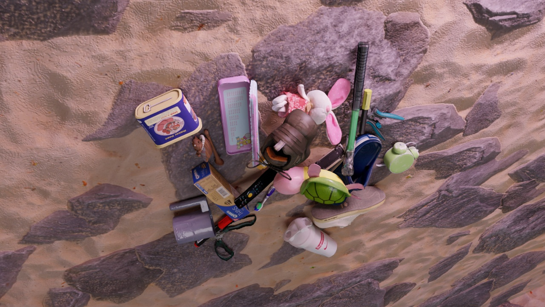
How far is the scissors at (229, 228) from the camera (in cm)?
122.6
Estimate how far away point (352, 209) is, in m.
1.181
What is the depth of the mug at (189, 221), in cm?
109.0
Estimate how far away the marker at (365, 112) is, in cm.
99.9
